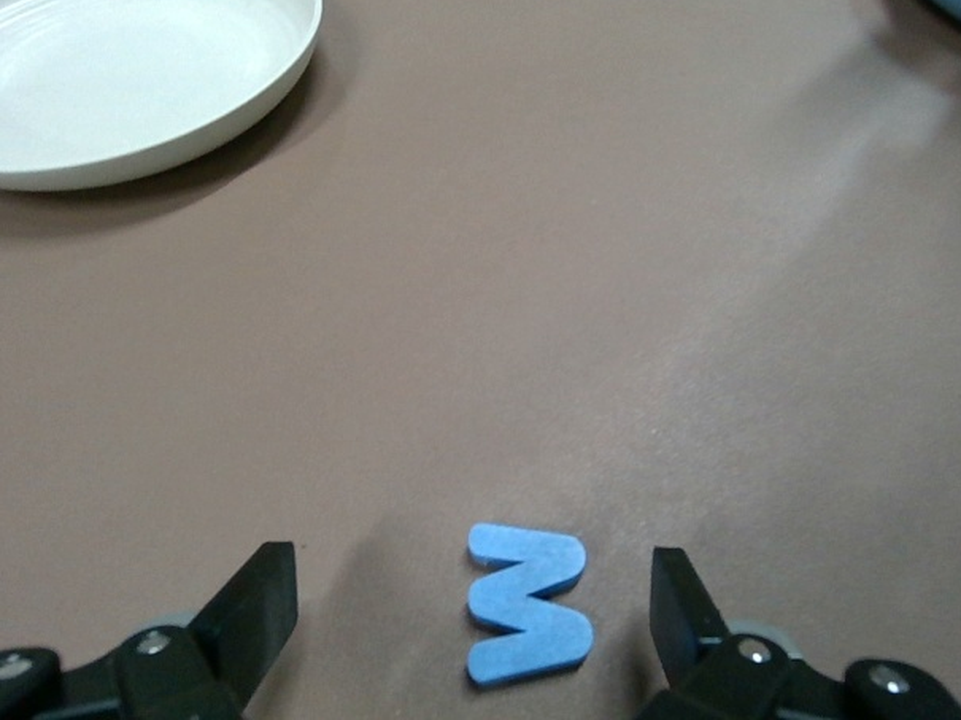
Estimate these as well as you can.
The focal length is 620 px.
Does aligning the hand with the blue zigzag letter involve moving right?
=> yes
